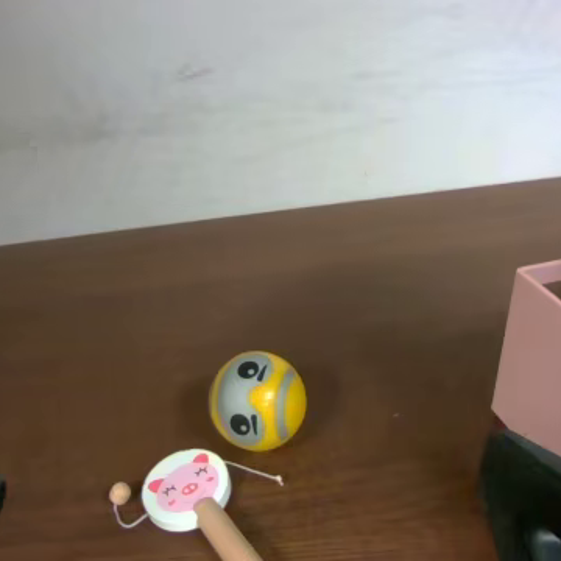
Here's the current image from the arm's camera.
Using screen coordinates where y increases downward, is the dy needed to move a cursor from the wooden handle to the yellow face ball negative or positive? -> Negative.
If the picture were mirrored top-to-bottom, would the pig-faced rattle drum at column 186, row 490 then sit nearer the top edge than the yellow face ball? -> Yes.
